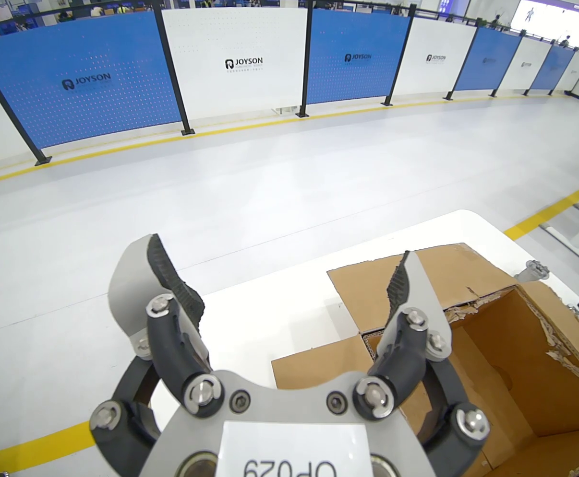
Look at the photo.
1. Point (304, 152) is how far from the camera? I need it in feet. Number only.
7.5
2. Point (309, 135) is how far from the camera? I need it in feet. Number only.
8.3
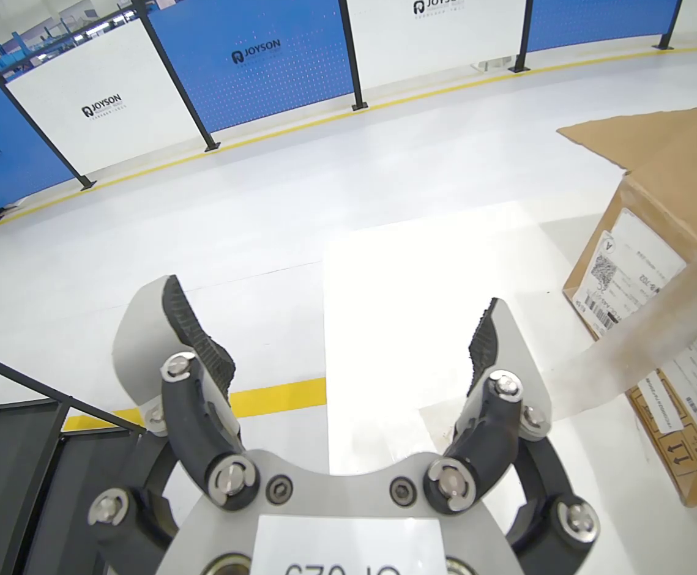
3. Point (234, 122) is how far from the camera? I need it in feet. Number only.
8.2
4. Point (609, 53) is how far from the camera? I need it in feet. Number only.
7.7
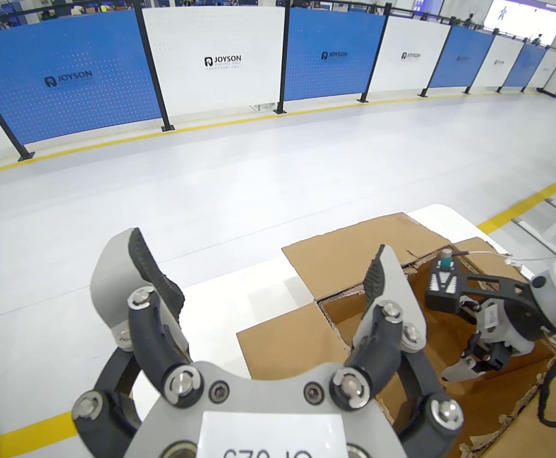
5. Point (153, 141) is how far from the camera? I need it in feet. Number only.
7.3
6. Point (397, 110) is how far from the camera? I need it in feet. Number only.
10.8
